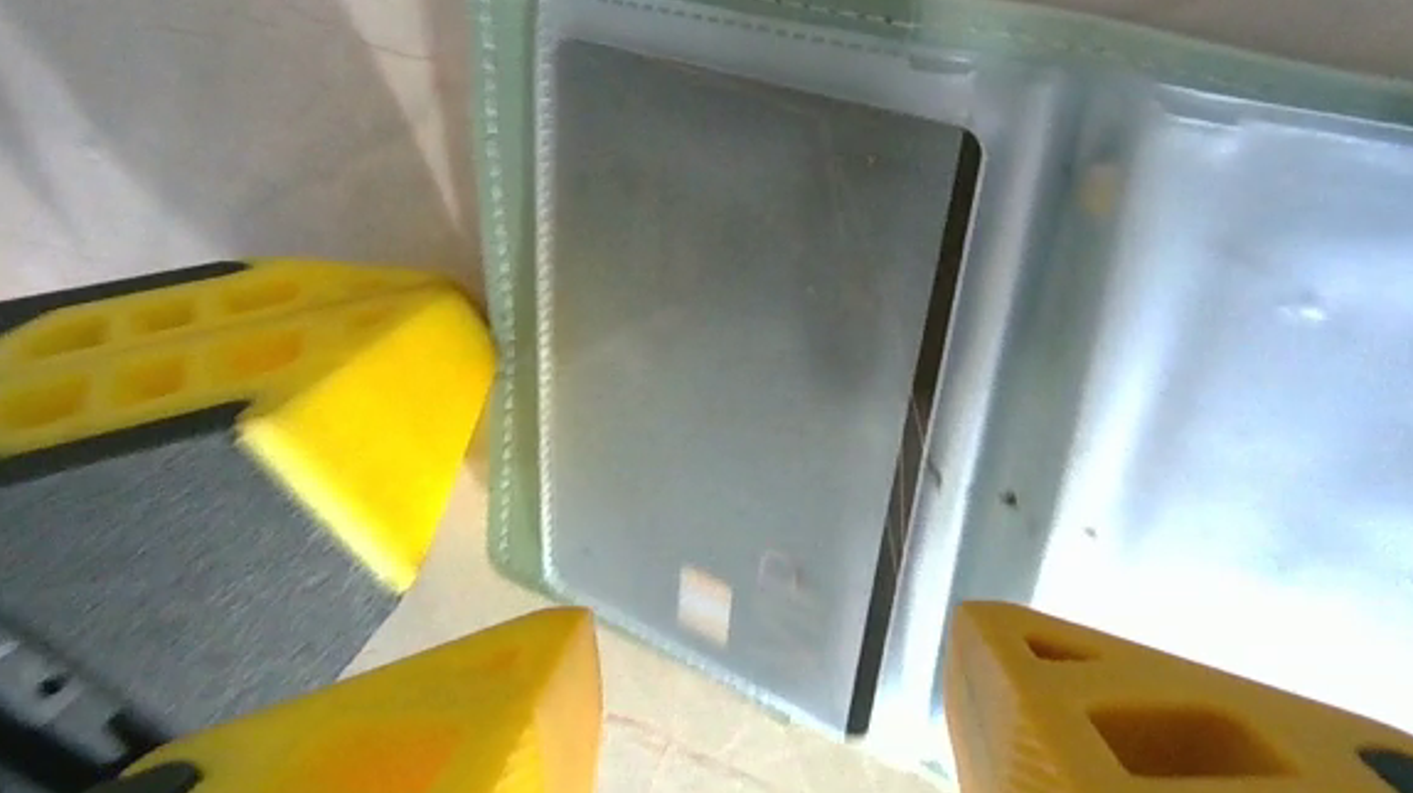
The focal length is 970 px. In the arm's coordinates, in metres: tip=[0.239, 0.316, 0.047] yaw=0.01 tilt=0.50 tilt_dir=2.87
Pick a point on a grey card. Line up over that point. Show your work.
Grey card: at (732, 365)
Where the gripper would land: (878, 518)
Error right in the image ≈ -0.020 m
Error up in the image ≈ 0.016 m
Image right, in the arm's axes = (cos(yaw), sin(yaw)) = (cos(0.01), sin(0.01)) = (1.000, 0.010)
Image up, in the arm's axes = (-sin(yaw), cos(yaw)) = (-0.010, 1.000)
Move = error right × image right + error up × image up = -0.020 × (1.000, 0.010) + 0.016 × (-0.010, 1.000) = (-0.020, 0.016) m
Target = tip + move = (0.239, 0.316) + (-0.020, 0.016) = (0.219, 0.332) m
Length of the move = √((-0.020)² + 0.016²) = 0.026 m
Already lined up (within 0.02 m)? 0.026 ≥ 0.02, so no
